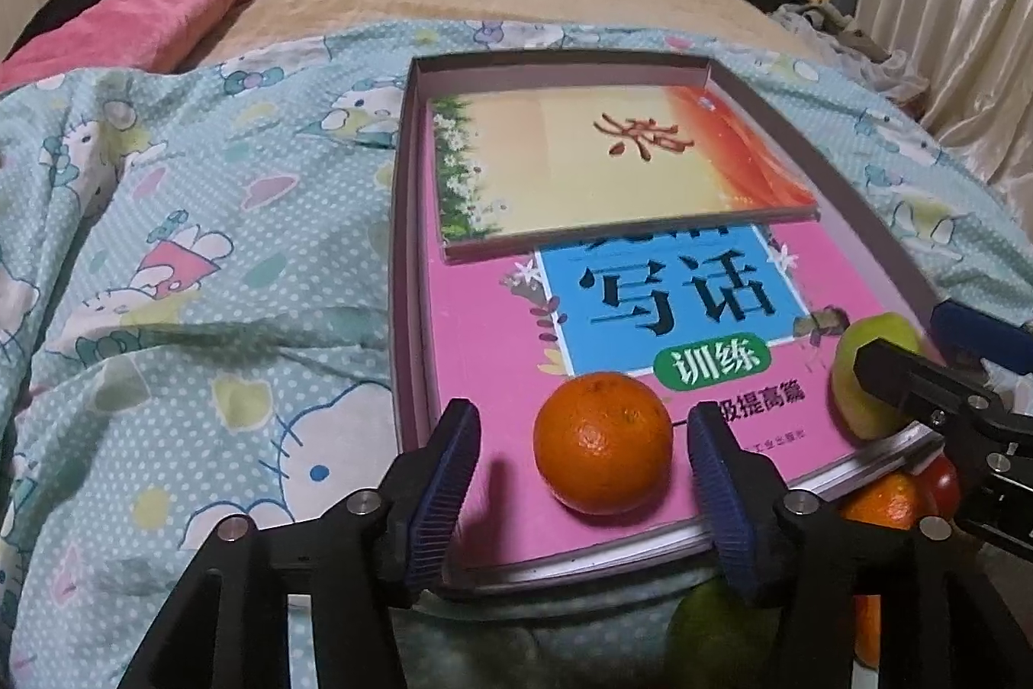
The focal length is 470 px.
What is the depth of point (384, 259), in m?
0.187
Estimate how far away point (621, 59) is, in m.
0.310
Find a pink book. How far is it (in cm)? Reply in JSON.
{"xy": [514, 378], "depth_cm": 16.3}
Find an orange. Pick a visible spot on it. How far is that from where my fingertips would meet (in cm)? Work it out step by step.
Where the fingertips would meet: pixel (587, 412), depth ≈ 13.1 cm
Orange: pixel (603, 441), depth ≈ 11.7 cm
Forward = object depth - fingertip depth = 11.7 - 13.1 = -1.4 cm
Right of the fingertips ≈ 0.4 cm
Down from the fingertips ≈ 0.4 cm
Straight-line distance = √(forward² + right² + down²) = √((-1.4)² + 0.4² + 0.4²) = 1.5 cm
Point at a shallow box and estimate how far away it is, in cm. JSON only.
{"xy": [403, 256], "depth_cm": 16.8}
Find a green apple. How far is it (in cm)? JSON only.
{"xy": [872, 415], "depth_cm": 14.1}
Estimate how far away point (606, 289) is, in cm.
19.6
